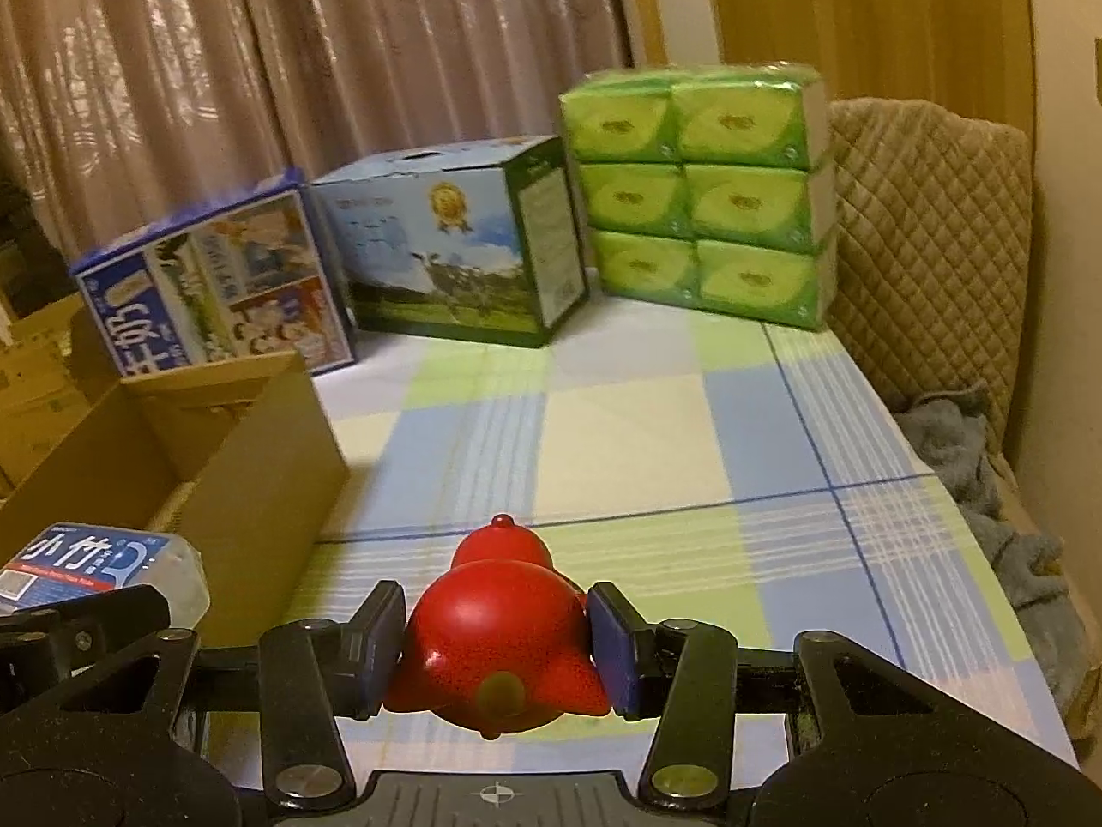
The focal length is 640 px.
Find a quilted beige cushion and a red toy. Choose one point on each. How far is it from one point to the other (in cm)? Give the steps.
Quilted beige cushion: pixel (933, 187), depth ≈ 62.2 cm
Red toy: pixel (495, 648), depth ≈ 11.8 cm
Difference in the image plane ≈ 65.9 cm
Depth difference = 62.2 - 11.8 = 50.4 cm
Total distance = sqrt(difference in the image plane^2 + depth difference^2) = sqrt(65.9^2 + 50.4^2) = 83.0 cm
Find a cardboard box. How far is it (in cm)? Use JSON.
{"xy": [228, 458], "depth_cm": 38.6}
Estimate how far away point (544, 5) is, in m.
1.26
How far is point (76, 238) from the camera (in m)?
1.66
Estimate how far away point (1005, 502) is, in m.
0.70
